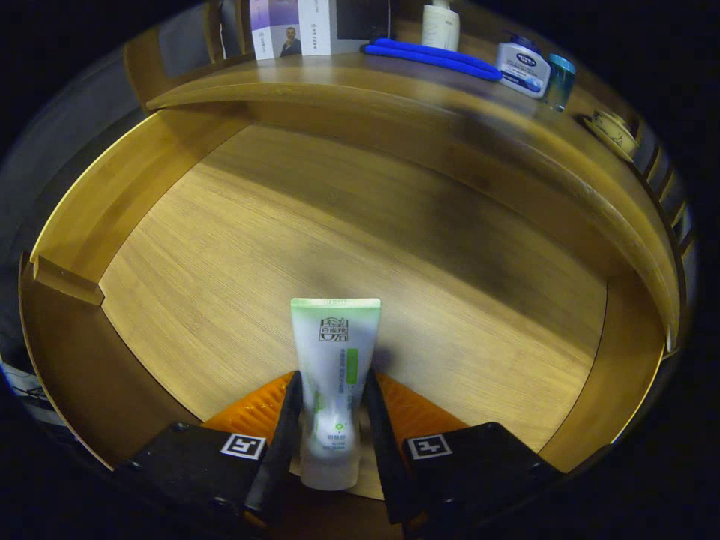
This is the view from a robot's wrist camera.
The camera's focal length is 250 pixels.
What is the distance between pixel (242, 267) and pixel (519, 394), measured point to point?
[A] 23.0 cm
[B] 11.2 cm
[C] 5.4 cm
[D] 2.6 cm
[A]
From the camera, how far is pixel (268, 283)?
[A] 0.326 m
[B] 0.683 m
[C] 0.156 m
[C]
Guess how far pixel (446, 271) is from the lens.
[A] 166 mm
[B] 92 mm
[A]
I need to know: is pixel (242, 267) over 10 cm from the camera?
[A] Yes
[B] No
[A]
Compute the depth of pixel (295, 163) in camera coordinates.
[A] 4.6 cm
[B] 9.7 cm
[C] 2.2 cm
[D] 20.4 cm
[D]
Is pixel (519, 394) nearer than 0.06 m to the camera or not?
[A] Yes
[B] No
[B]
